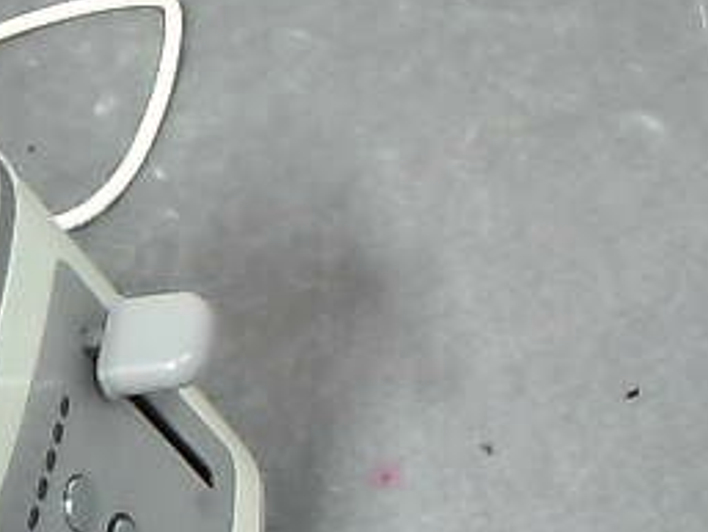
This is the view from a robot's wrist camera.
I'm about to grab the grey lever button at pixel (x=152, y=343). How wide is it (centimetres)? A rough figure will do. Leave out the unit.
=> 3
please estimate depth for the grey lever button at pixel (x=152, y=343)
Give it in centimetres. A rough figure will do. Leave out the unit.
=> 31
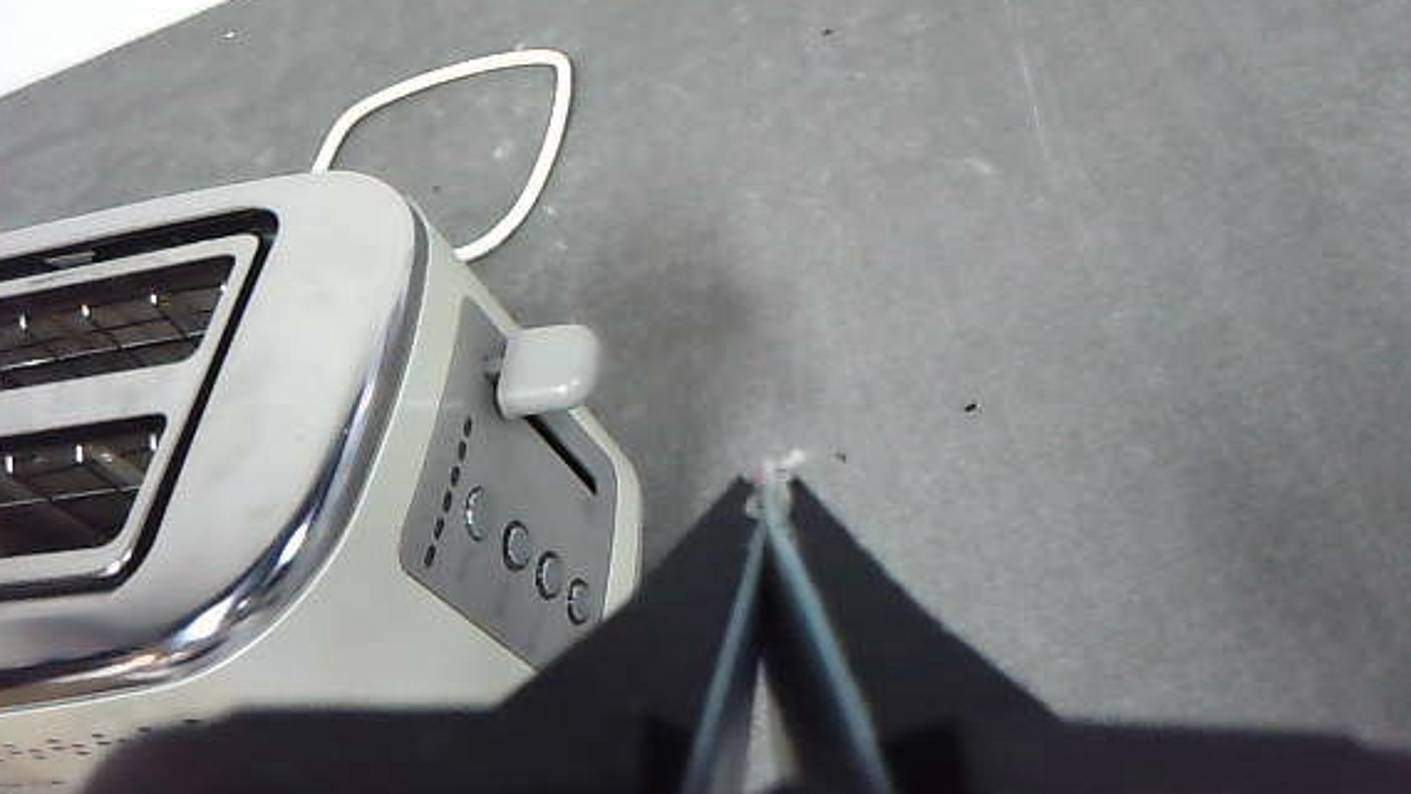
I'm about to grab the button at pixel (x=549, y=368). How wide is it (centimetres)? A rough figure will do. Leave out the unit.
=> 3
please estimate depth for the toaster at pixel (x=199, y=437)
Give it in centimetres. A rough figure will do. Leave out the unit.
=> 27
